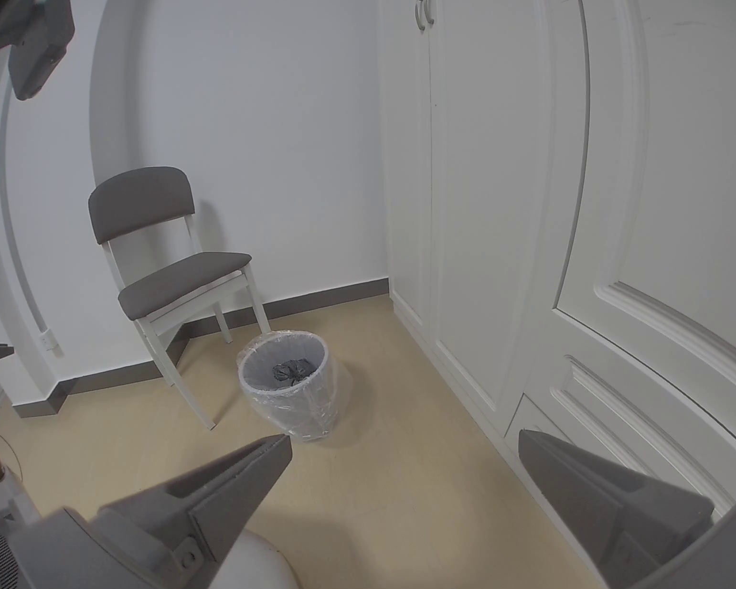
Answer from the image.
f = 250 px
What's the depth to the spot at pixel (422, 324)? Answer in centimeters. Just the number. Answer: 81.9
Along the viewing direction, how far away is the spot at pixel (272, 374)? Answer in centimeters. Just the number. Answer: 63.7
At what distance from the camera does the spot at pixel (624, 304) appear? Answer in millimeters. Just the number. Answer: 195
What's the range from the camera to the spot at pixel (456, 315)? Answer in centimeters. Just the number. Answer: 59.2
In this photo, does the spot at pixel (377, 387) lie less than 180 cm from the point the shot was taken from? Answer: yes
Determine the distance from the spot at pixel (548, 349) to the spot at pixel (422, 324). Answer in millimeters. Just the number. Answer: 512
